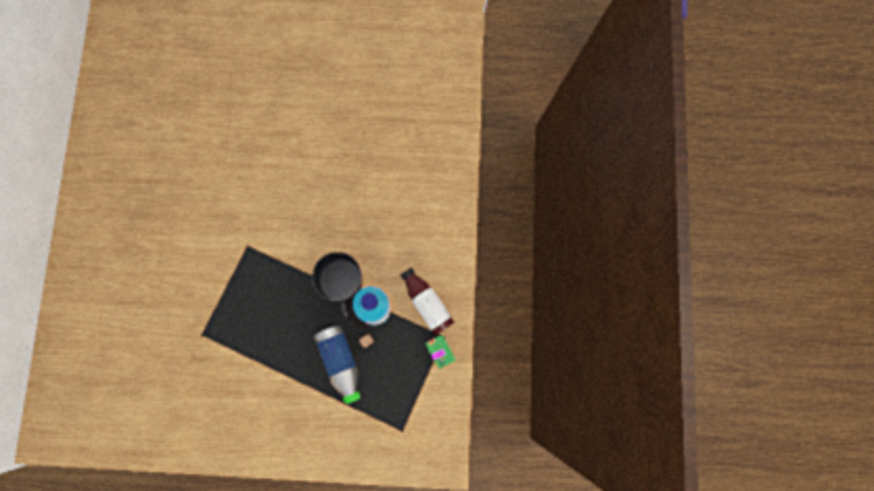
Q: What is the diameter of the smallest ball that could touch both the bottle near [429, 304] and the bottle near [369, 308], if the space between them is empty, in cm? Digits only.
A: 4.0
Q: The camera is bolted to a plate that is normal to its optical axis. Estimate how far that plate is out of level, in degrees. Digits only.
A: 11
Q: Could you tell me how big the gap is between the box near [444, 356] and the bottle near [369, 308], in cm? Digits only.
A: 9.2
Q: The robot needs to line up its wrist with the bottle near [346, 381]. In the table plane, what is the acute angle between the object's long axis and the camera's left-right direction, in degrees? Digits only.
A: 68
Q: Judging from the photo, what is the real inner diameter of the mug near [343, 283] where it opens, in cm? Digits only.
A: 9.2
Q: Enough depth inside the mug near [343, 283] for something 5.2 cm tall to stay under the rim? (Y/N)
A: Y
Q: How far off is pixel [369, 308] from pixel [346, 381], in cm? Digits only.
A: 19.2
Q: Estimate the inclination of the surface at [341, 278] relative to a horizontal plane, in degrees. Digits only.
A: 0
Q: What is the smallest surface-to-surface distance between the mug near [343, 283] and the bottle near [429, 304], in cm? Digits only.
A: 7.5
